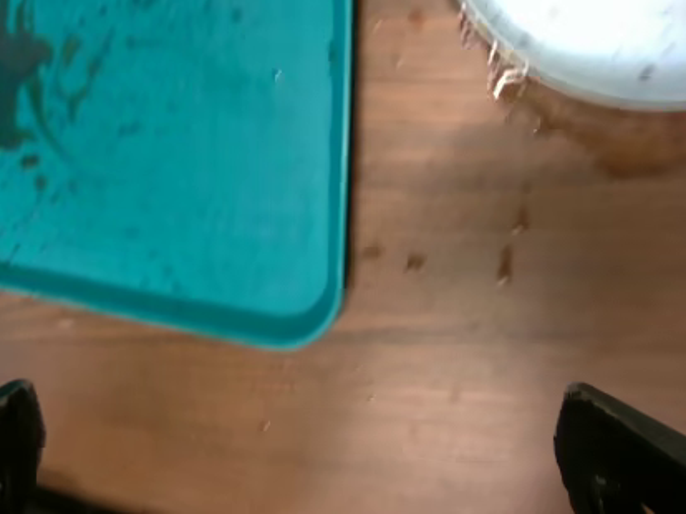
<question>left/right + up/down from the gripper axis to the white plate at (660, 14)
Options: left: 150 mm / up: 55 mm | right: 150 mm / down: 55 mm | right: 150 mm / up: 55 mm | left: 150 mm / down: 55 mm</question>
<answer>right: 150 mm / up: 55 mm</answer>
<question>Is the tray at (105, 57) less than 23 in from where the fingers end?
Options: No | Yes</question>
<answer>Yes</answer>
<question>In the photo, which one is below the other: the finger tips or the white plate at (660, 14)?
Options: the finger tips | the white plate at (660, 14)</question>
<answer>the finger tips</answer>
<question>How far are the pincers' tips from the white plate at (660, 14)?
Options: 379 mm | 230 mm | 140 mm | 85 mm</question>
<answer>230 mm</answer>
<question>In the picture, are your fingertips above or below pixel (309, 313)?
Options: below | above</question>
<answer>below</answer>
